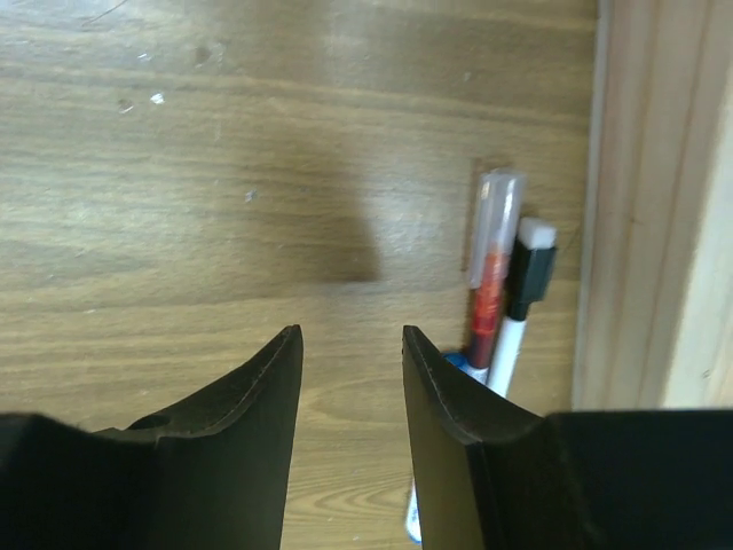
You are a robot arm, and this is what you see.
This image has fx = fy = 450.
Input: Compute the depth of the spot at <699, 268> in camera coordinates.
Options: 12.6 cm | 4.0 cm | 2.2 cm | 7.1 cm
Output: 12.6 cm
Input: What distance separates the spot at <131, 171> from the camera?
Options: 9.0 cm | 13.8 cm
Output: 13.8 cm
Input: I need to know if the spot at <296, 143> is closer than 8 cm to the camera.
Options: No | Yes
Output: No
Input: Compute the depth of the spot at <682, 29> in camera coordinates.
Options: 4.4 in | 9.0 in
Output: 4.4 in
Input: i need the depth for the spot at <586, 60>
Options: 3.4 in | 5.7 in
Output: 5.7 in
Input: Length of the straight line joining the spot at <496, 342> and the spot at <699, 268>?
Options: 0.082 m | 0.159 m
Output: 0.082 m
